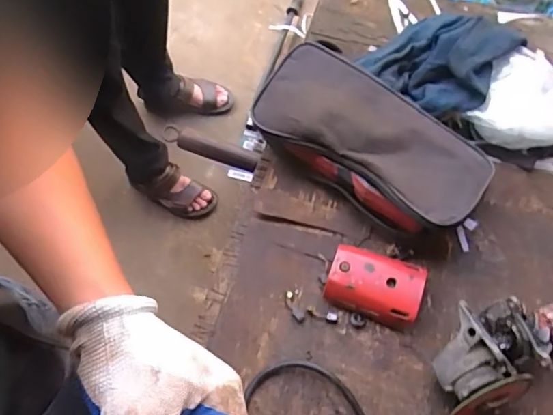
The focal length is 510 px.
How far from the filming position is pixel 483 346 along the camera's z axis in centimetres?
41.3

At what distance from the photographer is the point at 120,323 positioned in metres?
0.287

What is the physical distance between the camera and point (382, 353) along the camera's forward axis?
46.7 cm

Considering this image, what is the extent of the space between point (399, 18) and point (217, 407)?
51.0 cm

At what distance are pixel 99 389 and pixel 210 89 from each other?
1340mm

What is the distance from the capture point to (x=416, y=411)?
0.448m

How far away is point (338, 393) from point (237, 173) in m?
1.040

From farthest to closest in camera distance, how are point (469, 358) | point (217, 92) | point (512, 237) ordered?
1. point (217, 92)
2. point (512, 237)
3. point (469, 358)

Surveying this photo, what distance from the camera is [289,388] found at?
456 mm

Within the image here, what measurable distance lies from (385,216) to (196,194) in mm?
944

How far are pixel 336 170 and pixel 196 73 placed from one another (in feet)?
3.965

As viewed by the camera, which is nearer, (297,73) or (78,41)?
(297,73)

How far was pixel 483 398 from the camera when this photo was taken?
1.310ft

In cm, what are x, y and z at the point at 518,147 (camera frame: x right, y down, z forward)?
(24.7, -6.1, 52.2)

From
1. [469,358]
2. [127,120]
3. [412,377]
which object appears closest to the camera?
[469,358]

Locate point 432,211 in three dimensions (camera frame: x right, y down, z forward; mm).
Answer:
(135, 4, 441)

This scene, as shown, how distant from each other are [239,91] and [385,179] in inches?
44.24

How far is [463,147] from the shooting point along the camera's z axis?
48.9 cm

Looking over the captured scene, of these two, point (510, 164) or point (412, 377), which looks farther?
point (510, 164)

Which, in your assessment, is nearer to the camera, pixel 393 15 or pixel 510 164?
pixel 510 164

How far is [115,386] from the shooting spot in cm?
26.6

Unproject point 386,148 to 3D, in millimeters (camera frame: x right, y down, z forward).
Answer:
(104, -56, 484)

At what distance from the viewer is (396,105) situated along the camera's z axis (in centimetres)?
50.2
